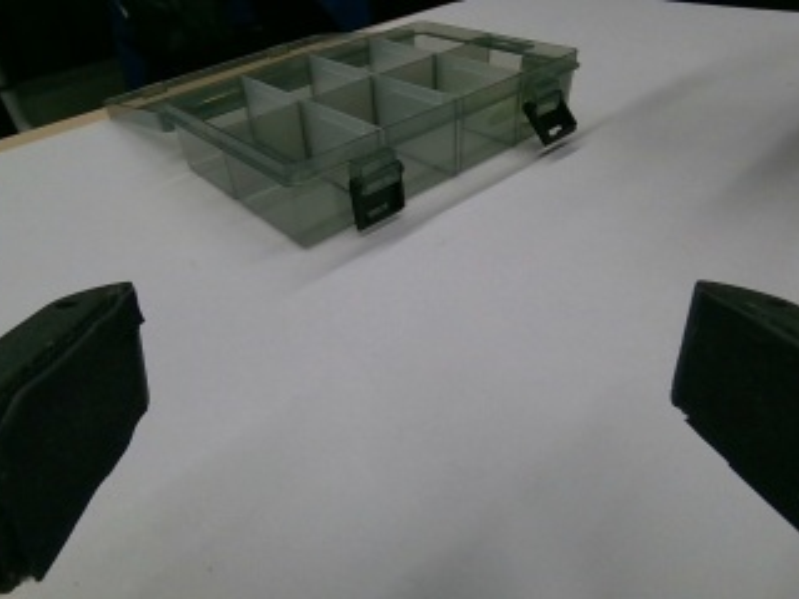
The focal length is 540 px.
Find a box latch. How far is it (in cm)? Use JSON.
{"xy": [378, 190], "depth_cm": 24.0}
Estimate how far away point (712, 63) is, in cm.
40.1
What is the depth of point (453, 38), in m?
0.354
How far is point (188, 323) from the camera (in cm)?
21.1
